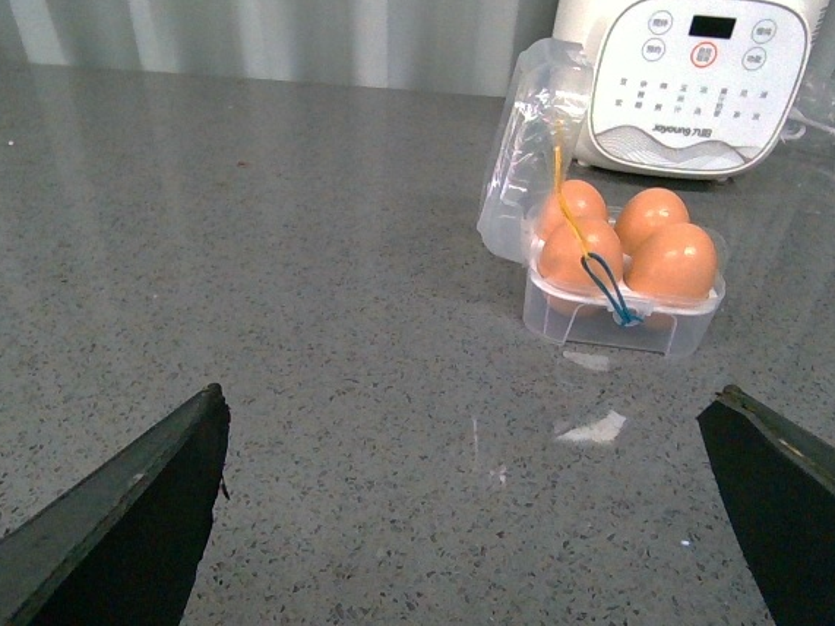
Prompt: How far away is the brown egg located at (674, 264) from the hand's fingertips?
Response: about 0.229 m

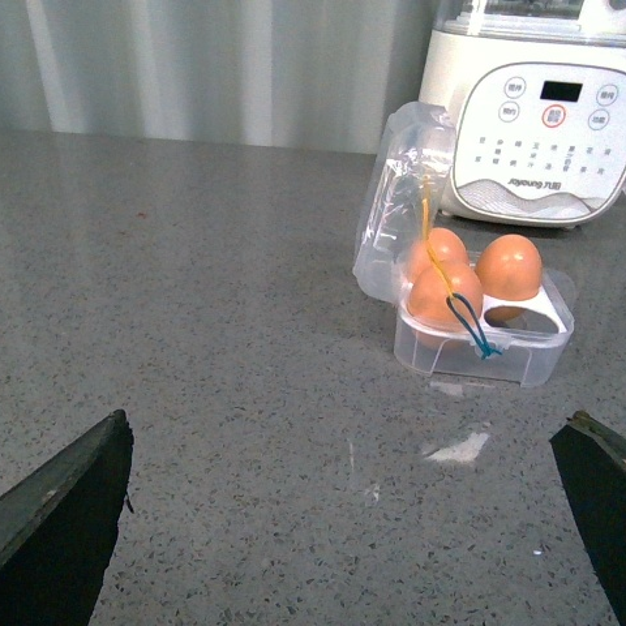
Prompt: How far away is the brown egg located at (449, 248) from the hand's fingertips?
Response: about 0.251 m

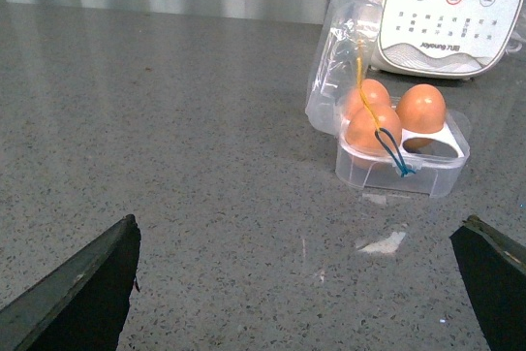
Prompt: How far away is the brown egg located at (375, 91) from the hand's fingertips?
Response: about 0.254 m

